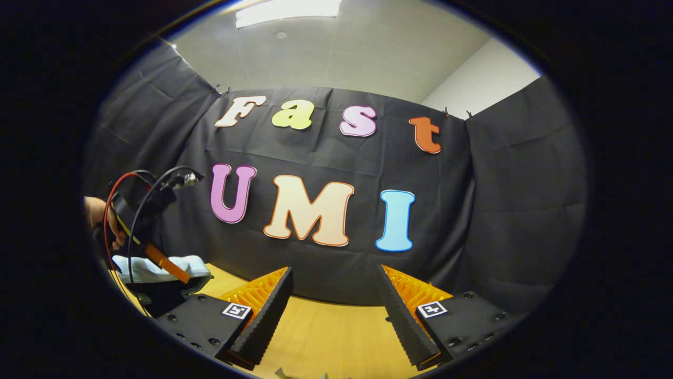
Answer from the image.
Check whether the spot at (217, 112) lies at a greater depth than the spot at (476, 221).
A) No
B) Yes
B
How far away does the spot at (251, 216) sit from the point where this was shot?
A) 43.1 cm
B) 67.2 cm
B
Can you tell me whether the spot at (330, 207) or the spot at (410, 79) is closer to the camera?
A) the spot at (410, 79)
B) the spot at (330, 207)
B
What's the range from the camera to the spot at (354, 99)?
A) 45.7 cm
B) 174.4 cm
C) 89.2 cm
C
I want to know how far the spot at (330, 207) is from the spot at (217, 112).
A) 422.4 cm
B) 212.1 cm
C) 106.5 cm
C
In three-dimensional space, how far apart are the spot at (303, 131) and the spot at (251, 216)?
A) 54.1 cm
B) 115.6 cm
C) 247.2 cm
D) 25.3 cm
A
